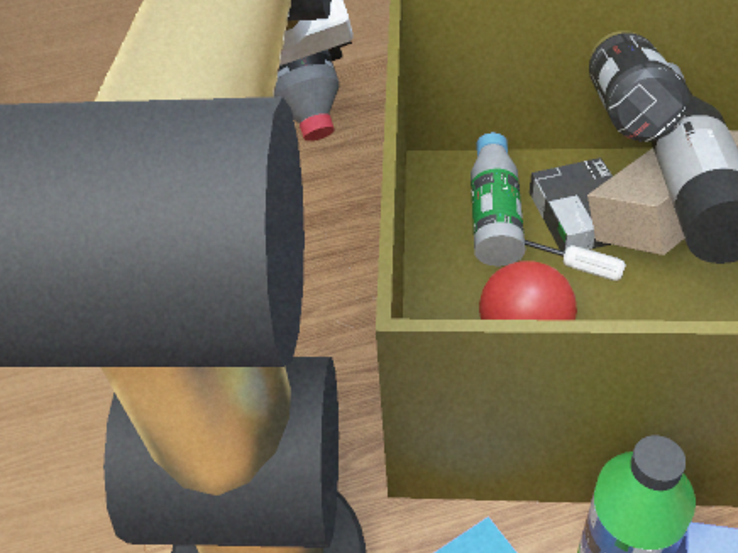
The distance from the camera to the bottle at (711, 186) is 68.1 cm.
Comparing how far pixel (115, 487) and the jar at (637, 87) are from the camera, the farther is the jar at (637, 87).
From where the picture was taken, pixel (366, 36) is about 218.0 cm away.
Looking through the camera, pixel (90, 90) is about 210.3 cm away.
Out of pixel (364, 425) and pixel (61, 0), the one further from the camera is pixel (61, 0).
The estimated depth of pixel (447, 213) from the camera is 90.3 cm.
The range from the camera to pixel (149, 323) is 32.9 cm.
Measured point to point, the bottle at (711, 186) and the jar at (637, 87) are 9.8 cm apart.
